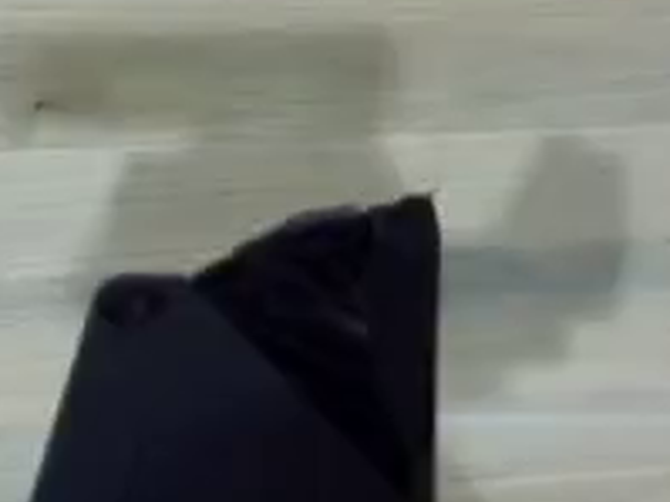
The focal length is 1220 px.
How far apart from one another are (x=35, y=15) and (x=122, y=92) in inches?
1.65

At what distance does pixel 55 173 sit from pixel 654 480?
26.6cm

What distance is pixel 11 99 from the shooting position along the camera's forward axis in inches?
17.98

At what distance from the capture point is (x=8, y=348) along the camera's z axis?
46.6 cm

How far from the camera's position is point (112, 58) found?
459mm

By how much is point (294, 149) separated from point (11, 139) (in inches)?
4.06

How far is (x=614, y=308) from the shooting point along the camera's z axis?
493 mm

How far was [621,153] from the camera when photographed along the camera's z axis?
0.49 m

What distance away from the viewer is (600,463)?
49.9 centimetres

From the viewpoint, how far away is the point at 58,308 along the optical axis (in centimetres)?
46.7

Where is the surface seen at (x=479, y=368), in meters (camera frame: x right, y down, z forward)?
(0.058, 0.046, 0.488)

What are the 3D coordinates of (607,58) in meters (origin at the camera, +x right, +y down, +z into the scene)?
(0.110, -0.077, 0.482)

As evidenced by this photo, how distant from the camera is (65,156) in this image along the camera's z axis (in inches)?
18.16

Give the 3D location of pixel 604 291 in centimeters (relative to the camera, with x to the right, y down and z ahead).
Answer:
(10.9, 1.6, 49.1)

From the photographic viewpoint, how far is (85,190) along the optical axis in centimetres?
46.3
